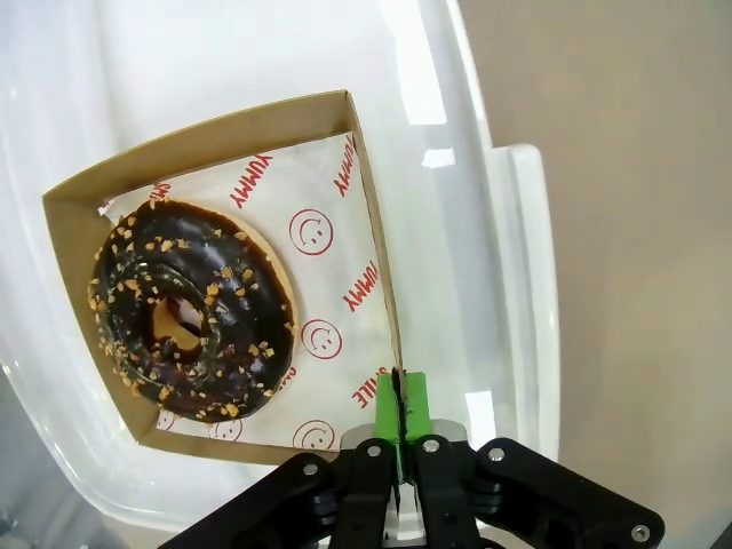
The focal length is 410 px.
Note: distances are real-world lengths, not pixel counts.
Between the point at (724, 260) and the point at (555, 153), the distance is 0.11 metres.
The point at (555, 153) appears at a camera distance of 0.15 metres.
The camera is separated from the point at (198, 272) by 0.14 metres.
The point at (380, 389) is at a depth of 0.14 metres.
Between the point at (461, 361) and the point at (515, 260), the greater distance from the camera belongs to the point at (461, 361).
